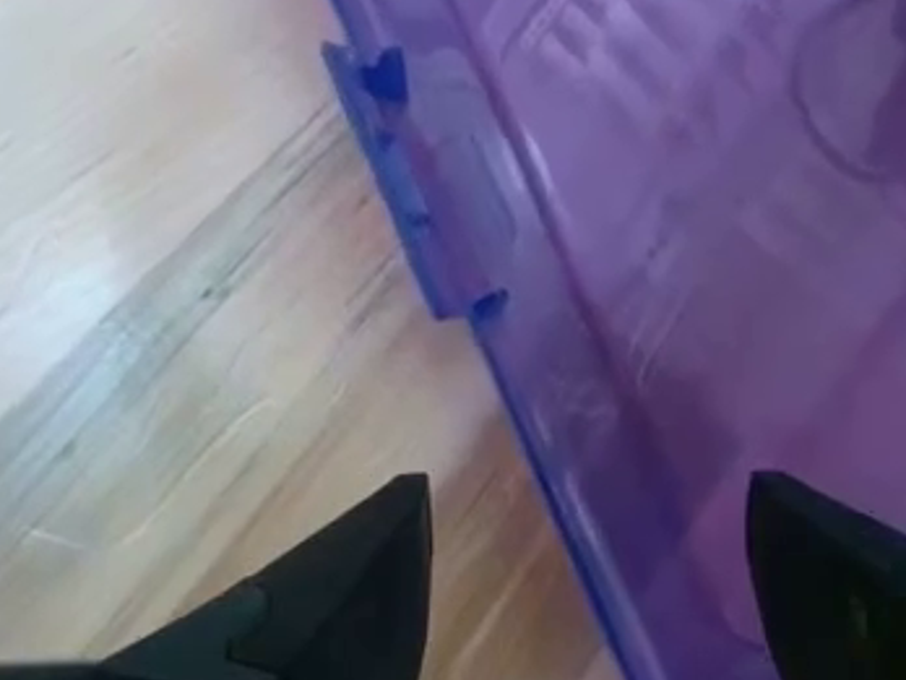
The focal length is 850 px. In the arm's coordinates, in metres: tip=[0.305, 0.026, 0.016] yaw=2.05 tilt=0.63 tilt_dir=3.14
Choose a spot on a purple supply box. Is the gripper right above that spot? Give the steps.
Purple supply box: at (779, 235)
Where the gripper would land: (541, 516)
Offset right in the image ≈ 0.042 m
Offset up in the image ≈ 0.048 m
Image right, in the arm's axes = (cos(yaw), sin(yaw)) = (cos(2.05), sin(2.05)) = (-0.461, 0.887)
Image up, in the arm's axes = (-sin(yaw), cos(yaw)) = (-0.887, -0.461)
Move = offset right * image right + offset up * image up = 0.042 * (-0.461, 0.887) + 0.048 * (-0.887, -0.461) = (-0.062, 0.015) m
Target = tip + move = (0.305, 0.026) + (-0.062, 0.015) = (0.243, 0.041) m
Length of the move = sqrt((-0.062)^2 + 0.015^2) = 0.064 m
Lined up (within 0.02 m)? 0.064 >= 0.02, so no
